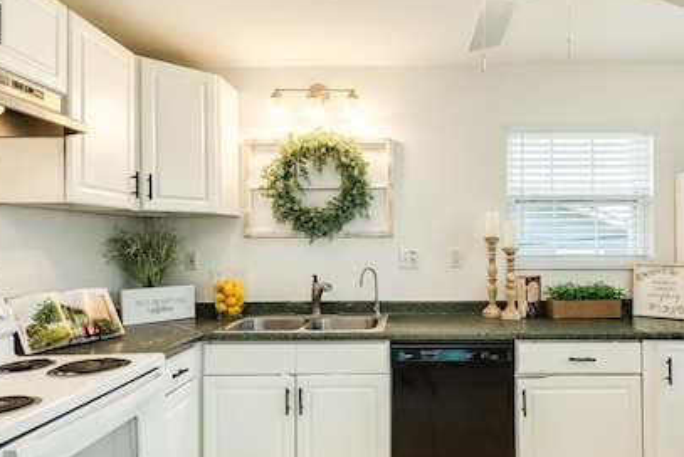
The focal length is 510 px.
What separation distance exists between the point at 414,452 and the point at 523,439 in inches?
20.7

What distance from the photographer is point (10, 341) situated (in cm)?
215

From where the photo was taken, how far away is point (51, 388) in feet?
5.48

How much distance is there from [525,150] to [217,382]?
2.15m

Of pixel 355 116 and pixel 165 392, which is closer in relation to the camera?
pixel 165 392

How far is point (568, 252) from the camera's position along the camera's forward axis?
2980 millimetres

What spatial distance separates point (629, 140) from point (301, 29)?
2.01 m

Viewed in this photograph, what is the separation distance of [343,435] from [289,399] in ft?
1.03

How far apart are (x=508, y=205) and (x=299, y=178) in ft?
4.14

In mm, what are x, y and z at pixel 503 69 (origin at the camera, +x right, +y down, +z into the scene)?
(985, -959, 3040)

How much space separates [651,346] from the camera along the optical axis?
7.54 ft

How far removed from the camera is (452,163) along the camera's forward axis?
3072 millimetres

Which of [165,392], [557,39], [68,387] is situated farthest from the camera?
[557,39]

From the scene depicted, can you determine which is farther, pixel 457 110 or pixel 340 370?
pixel 457 110

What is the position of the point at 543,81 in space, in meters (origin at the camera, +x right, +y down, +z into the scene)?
(1.23, -0.89, 3.01)

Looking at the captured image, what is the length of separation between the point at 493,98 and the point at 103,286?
2.46 m

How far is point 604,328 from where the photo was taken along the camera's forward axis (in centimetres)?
241

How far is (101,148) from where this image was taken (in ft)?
7.88

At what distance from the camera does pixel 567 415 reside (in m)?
2.32

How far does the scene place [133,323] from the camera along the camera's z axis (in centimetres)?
284

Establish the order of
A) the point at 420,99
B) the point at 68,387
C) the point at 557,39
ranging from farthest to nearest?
the point at 420,99 → the point at 557,39 → the point at 68,387

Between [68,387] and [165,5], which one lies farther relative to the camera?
[165,5]

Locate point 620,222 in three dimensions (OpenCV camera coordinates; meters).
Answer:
(1.70, -0.04, 2.95)
